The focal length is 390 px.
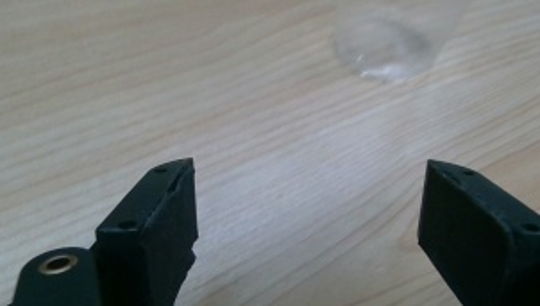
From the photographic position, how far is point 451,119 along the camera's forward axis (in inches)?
6.42

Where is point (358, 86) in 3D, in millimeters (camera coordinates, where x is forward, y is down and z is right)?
(171, -29, 39)

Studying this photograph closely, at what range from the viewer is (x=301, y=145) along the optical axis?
0.495 feet

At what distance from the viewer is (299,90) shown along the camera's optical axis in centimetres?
16.8

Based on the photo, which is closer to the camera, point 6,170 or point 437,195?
point 437,195

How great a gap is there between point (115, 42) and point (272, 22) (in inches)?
2.95

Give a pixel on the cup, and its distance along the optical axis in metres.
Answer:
(385,45), 0.158 metres

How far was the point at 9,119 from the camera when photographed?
0.495ft

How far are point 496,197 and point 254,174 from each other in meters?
0.083

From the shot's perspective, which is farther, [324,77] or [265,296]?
[324,77]

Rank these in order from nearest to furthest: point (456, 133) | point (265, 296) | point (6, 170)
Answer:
point (265, 296), point (6, 170), point (456, 133)

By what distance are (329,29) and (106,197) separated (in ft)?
0.423

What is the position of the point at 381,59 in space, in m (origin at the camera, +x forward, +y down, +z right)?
(0.165, -0.039, 0.047)

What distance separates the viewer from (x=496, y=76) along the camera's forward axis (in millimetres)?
180

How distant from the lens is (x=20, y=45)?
0.175m

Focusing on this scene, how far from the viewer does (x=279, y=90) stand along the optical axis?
167 mm

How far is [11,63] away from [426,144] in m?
0.178

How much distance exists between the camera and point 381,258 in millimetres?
126
